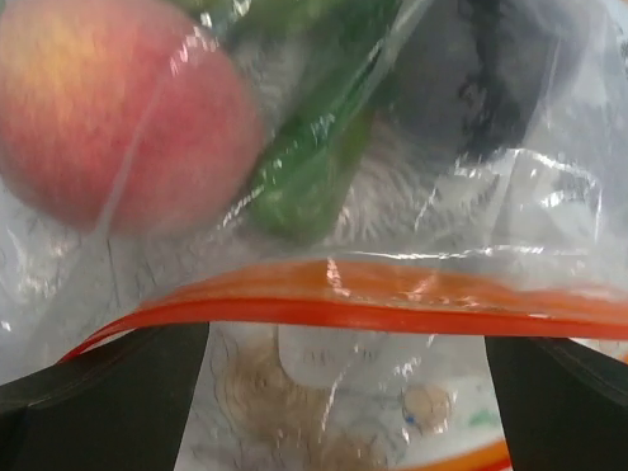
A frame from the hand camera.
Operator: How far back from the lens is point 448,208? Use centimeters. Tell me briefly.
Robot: Estimated at 19 centimetres.
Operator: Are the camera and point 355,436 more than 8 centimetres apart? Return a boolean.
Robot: True
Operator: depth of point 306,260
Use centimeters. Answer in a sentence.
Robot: I'd say 18 centimetres.
